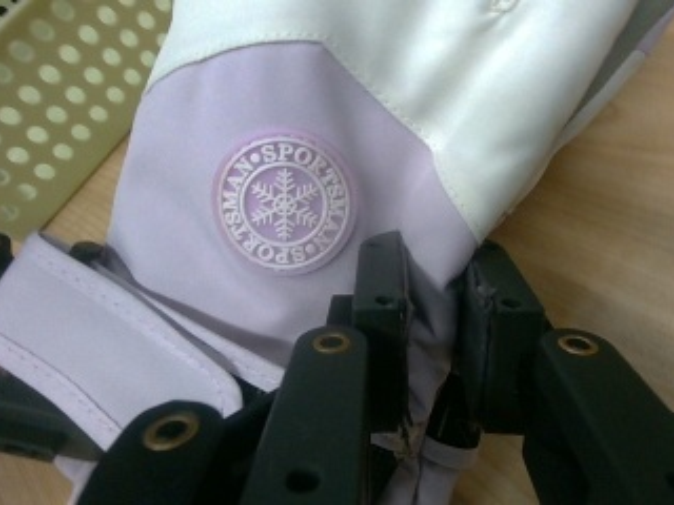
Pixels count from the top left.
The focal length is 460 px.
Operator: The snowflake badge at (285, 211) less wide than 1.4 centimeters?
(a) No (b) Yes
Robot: (a) No
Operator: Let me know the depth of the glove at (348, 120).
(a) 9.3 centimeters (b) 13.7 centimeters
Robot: (a) 9.3 centimeters
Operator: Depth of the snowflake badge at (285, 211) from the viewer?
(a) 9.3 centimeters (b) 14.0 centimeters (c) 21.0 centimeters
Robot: (a) 9.3 centimeters
